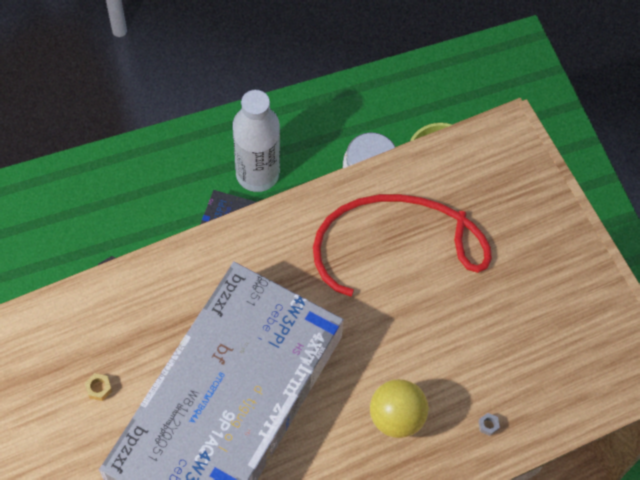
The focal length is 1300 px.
Please tell me whether the point at (409, 13) or the point at (576, 415) is farther from the camera.
the point at (409, 13)

Say the depth of the point at (106, 299).
~93.7 centimetres

the camera and the ball at (399, 408) more than 100 centimetres apart? Return a boolean.
false

is the nut at (484, 428) closer than 56 centimetres to the camera
Return a boolean.
false

What's the z-distance of the point at (494, 458) from the camera?
~89.6 centimetres

Say the depth of the point at (76, 264).
~150.4 centimetres

What's the z-distance of the point at (430, 334) from the camera?
~93.3 centimetres

